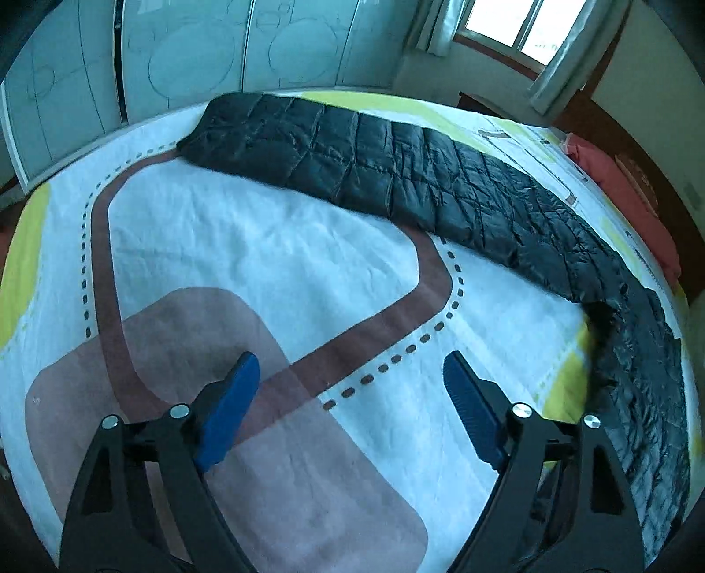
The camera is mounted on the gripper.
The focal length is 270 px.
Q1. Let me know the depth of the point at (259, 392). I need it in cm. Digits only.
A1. 11.8

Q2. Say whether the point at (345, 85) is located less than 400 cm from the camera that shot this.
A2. Yes.

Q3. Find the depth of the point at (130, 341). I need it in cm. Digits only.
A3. 11.0

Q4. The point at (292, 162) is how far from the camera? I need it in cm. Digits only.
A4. 20.1

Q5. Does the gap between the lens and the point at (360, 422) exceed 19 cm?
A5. No.

